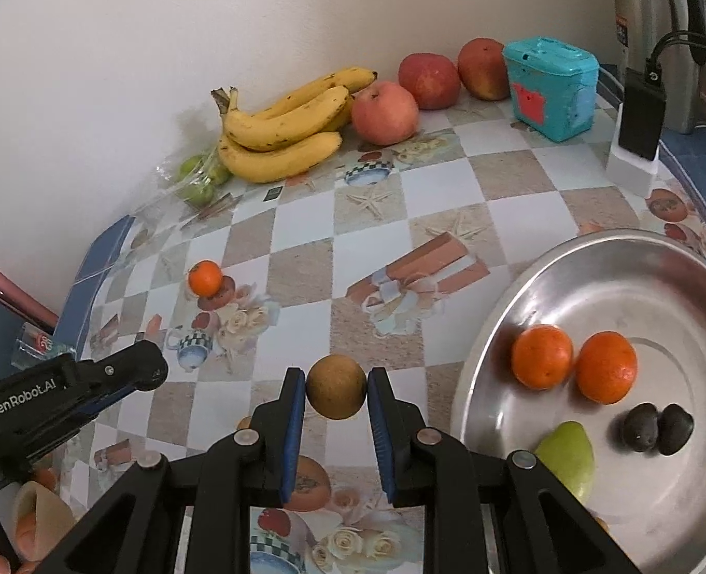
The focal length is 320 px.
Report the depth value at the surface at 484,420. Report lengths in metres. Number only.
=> 0.15
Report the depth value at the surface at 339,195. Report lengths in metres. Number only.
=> 0.30
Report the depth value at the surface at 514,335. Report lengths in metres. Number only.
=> 0.16
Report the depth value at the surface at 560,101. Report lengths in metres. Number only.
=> 0.20
